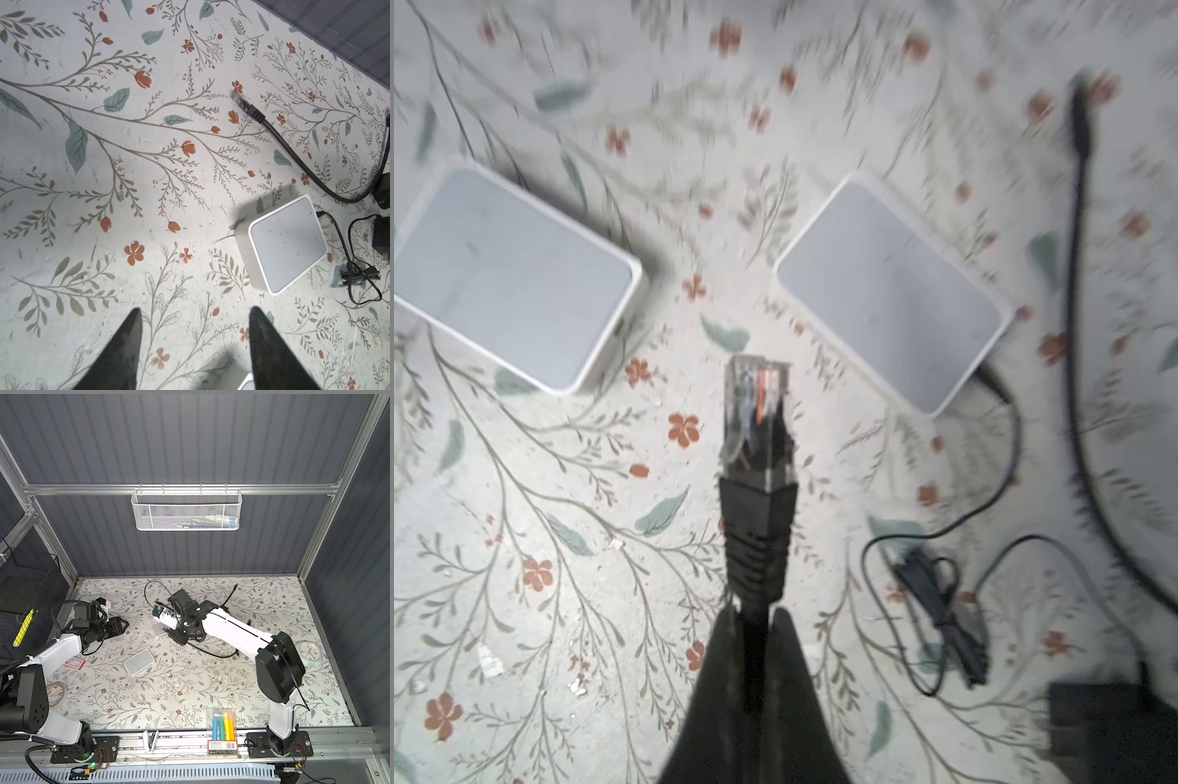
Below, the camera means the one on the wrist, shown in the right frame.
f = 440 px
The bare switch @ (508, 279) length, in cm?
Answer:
10.7 cm end to end.
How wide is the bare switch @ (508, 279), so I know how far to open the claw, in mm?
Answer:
Approximately 71 mm.
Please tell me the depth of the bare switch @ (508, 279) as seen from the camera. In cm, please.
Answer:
Roughly 20.3 cm.
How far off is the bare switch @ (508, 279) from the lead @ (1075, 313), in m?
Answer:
It comes to 0.279 m.
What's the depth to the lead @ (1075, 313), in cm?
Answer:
Estimated at 22.6 cm.
